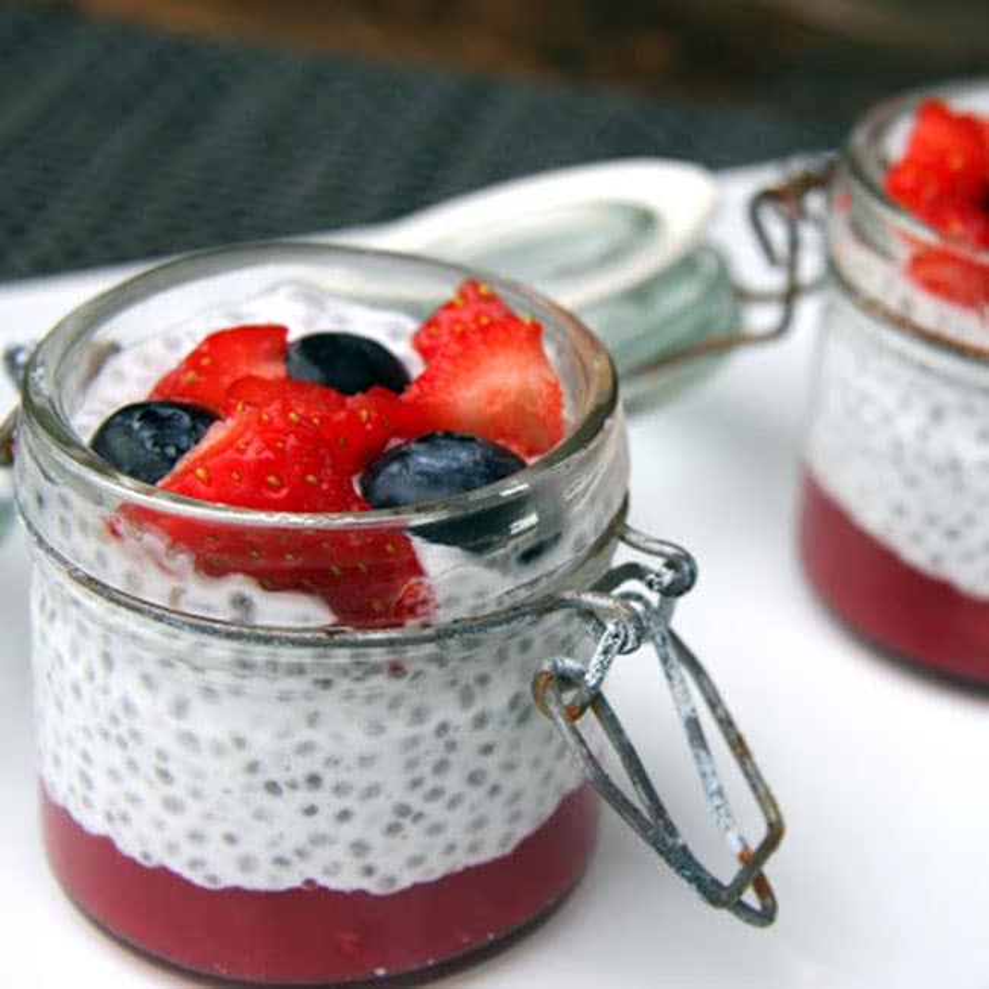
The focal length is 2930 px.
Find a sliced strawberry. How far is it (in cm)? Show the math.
Position in the image: (291, 556)
Edge pixels: (193, 449), (425, 613)
Size in the image = √((425 − 193)² + (613 − 449)²) = 284 px
Physical size ≈ 2.9 cm
Depth = focal length × physical size / size in the image = 2930 × 2.9 / 284 = 29.9 cm
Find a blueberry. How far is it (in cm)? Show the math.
Position in the image: (446, 480)
Edge pixels: (370, 464), (525, 507)
Size in the image = √((525 − 370)² + (507 − 464)²) = 161 px
Physical size ≈ 1.7 cm
Depth = focal length × physical size / size in the image = 2930 × 1.7 / 161 = 30.9 cm
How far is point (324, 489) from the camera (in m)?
0.300
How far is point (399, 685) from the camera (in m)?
0.300
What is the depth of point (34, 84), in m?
0.555
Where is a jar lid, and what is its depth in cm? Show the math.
Position in the image: (598, 256)
Edge pixels: (352, 232), (735, 302)
Size in the image = √((735 − 352)² + (302 − 232)²) = 389 px
Physical size ≈ 5.8 cm
Depth = focal length × physical size / size in the image = 2930 × 5.8 / 389 = 43.7 cm
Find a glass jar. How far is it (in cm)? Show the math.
Position in the image: (302, 706)
Edge pixels: (149, 274), (460, 956)
Size in the image = √((460 − 149)² + (956 − 274)²) = 750 px
Physical size ≈ 7.9 cm
Depth = focal length × physical size / size in the image = 2930 × 7.9 / 750 = 30.9 cm
